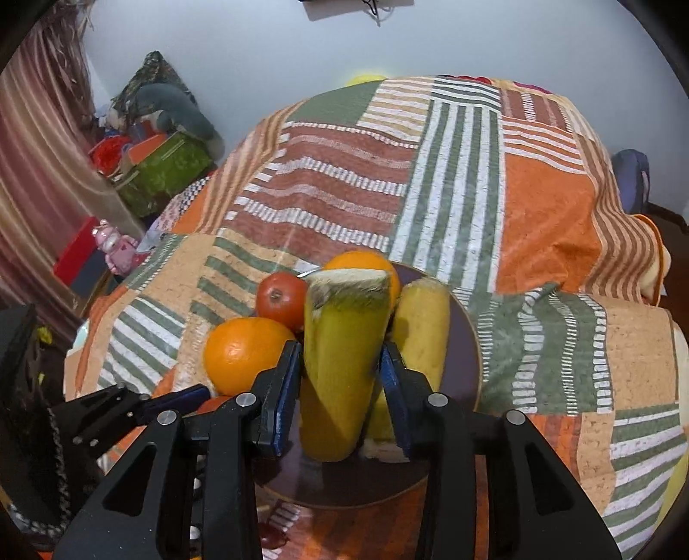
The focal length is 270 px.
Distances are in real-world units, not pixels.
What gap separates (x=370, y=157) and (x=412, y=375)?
0.890 feet

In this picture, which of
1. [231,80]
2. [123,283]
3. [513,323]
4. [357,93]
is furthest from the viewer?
[231,80]

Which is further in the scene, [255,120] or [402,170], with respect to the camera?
[255,120]

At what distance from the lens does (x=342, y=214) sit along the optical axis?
270 mm

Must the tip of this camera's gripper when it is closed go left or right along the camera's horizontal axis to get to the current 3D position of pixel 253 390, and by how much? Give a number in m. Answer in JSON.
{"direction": "left", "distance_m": 0.030}

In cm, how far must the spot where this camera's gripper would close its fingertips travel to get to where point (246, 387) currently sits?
6.1

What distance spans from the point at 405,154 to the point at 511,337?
23.7cm

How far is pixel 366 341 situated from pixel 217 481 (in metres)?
0.07

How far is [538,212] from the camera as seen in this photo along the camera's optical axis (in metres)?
0.19

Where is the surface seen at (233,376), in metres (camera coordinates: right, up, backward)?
(-0.061, -0.054, -0.143)

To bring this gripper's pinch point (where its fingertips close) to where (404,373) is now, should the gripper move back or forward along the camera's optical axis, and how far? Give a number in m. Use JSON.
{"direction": "back", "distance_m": 0.040}

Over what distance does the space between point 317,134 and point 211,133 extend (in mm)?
1251

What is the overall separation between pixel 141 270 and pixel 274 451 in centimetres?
39.3

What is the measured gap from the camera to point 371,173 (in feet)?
0.93

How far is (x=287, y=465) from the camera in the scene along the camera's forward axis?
137 mm

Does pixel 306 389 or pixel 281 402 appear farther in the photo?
pixel 306 389

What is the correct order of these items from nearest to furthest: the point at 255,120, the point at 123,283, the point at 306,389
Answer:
the point at 306,389 → the point at 123,283 → the point at 255,120

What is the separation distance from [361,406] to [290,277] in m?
0.12

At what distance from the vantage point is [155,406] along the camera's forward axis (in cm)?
12.7

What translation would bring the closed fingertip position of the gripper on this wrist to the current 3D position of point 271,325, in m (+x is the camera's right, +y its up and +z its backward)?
(-0.041, 0.012, -0.032)

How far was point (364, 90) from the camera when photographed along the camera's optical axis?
335 millimetres

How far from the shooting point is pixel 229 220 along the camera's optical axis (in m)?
0.28

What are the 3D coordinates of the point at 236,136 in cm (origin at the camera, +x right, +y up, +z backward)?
(-54.5, 81.0, -121.4)

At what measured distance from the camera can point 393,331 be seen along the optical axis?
5.87 inches

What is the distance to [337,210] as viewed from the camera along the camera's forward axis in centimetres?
27.1

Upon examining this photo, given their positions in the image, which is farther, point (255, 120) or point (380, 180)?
point (255, 120)

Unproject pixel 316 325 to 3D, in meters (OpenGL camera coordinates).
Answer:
(-0.007, -0.014, -0.095)
